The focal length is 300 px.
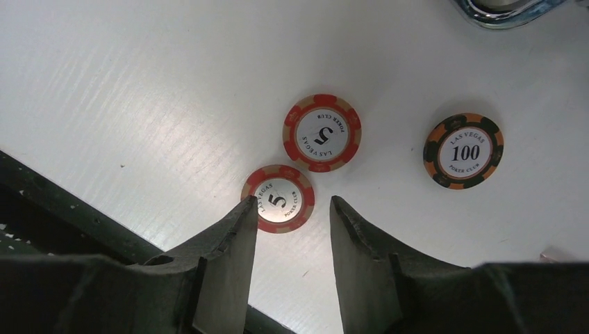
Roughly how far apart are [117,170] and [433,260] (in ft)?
0.51

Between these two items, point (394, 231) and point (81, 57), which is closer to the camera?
point (81, 57)

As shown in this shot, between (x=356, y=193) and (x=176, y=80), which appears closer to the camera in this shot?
(x=176, y=80)

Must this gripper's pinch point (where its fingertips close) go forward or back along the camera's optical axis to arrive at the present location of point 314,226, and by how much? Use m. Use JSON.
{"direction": "forward", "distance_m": 0.021}

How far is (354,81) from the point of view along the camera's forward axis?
145 mm

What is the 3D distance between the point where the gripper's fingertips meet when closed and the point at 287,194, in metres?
0.01

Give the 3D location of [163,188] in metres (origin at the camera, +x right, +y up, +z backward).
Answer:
(-0.072, -0.011, -0.162)

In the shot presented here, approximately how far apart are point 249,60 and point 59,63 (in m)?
0.09

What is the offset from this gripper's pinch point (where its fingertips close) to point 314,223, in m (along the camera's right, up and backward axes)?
(0.012, -0.015, -0.021)

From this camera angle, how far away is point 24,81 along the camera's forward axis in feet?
0.47

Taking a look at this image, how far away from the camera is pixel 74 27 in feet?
0.44

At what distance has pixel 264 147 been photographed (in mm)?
155

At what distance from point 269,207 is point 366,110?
0.232 feet

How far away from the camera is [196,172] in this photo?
15.9 centimetres

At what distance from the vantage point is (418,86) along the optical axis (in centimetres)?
14.6

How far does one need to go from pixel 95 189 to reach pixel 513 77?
0.22m

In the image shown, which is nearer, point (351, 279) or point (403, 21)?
point (351, 279)

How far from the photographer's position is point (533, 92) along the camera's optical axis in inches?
5.82

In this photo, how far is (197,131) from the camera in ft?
0.50

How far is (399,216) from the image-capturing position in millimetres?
170

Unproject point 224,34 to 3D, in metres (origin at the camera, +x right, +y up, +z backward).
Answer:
(-0.033, 0.061, -0.137)

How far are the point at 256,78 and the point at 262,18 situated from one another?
26mm

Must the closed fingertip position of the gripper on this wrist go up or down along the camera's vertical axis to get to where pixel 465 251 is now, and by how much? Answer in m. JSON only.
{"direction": "down", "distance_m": 0.034}

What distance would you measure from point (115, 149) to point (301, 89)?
0.330ft

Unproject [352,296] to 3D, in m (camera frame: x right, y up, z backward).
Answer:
(0.017, -0.039, -0.091)
